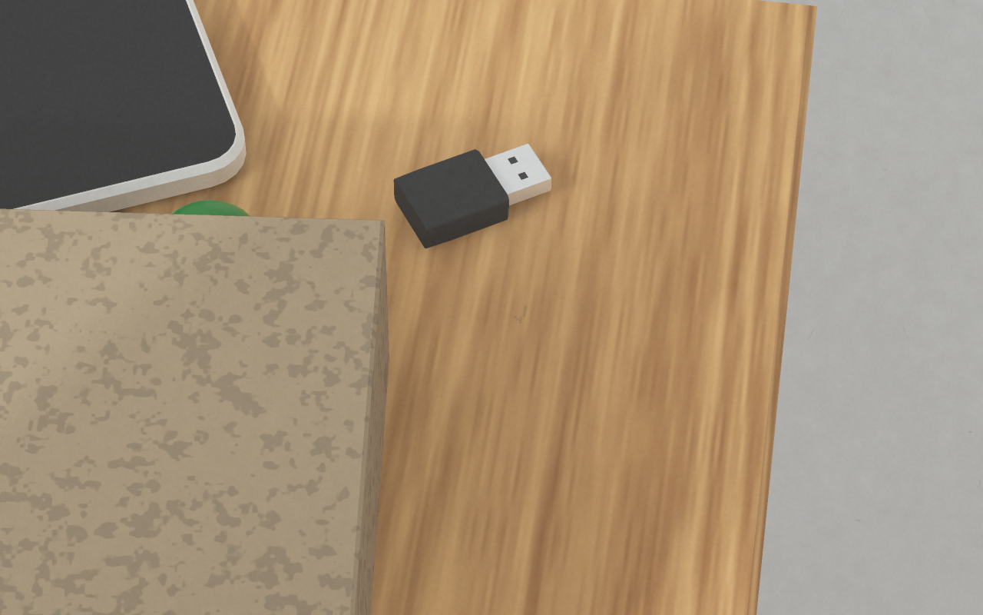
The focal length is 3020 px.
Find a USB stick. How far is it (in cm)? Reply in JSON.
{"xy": [468, 192], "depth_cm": 68.4}
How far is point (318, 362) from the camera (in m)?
0.602
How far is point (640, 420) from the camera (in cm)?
65.3
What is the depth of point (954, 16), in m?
1.824
